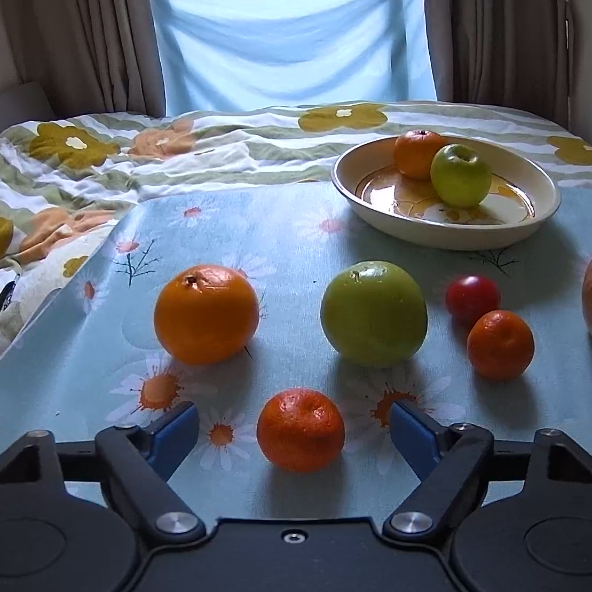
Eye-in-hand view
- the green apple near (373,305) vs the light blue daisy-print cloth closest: green apple
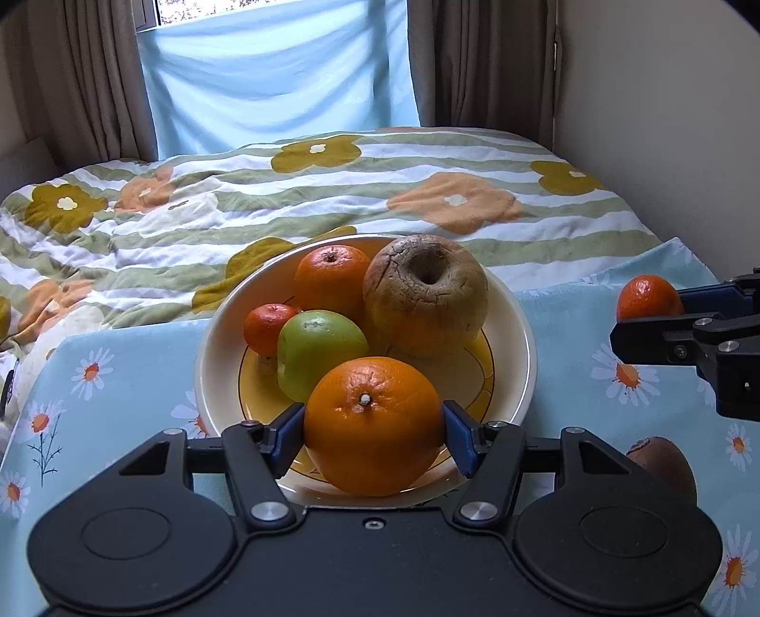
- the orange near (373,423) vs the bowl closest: orange
